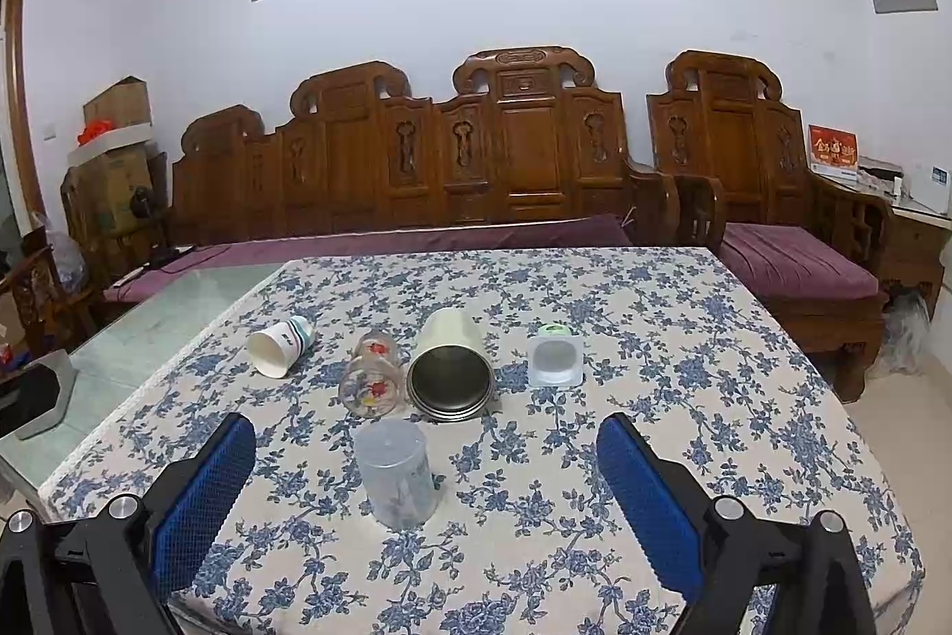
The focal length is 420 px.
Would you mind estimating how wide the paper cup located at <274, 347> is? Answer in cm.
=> 5.9
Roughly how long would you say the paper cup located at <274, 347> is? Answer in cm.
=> 9.8
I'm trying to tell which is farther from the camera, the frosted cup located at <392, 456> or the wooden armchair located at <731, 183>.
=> wooden armchair
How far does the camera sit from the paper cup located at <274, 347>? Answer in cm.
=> 53.4
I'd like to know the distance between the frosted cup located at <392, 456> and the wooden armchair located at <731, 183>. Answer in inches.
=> 61.8
